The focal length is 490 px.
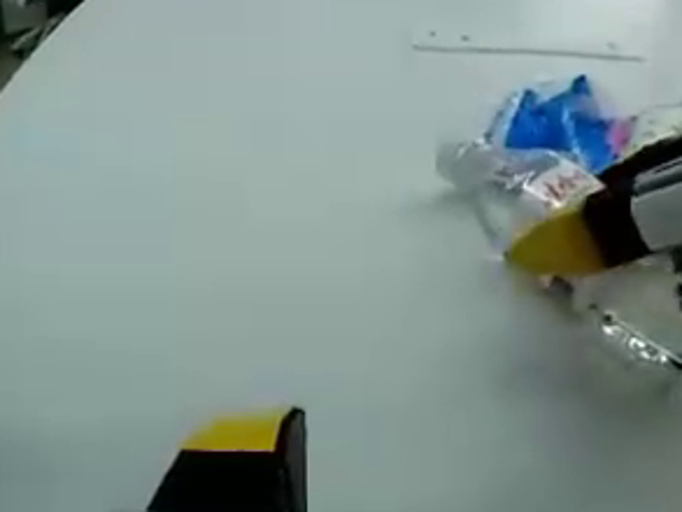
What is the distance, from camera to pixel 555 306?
22.8 cm

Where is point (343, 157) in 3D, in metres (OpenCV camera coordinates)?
(0.000, -0.063, 0.318)

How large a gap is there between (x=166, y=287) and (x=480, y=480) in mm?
172

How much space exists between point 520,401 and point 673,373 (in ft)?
0.26

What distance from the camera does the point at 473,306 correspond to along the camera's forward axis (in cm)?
23.1

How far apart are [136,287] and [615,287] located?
0.24 metres

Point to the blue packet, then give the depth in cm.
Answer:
(557, 119), 30.4 cm

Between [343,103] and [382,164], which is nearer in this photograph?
[382,164]

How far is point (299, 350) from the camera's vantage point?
21.8cm

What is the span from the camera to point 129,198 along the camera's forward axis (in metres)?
0.29

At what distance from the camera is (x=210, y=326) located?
0.23 metres

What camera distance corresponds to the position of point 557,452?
6.89 inches

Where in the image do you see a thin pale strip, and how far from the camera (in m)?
(510,50), 0.456 m

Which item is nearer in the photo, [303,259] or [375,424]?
[375,424]

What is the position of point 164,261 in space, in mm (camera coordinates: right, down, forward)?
(-97, 5, 255)

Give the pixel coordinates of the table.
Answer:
(196,166)

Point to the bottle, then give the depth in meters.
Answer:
[534, 185], 0.216 meters

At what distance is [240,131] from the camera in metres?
0.34

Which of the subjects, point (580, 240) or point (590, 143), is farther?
point (590, 143)

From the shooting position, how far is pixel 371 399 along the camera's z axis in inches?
7.89

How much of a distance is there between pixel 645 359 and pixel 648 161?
0.10m
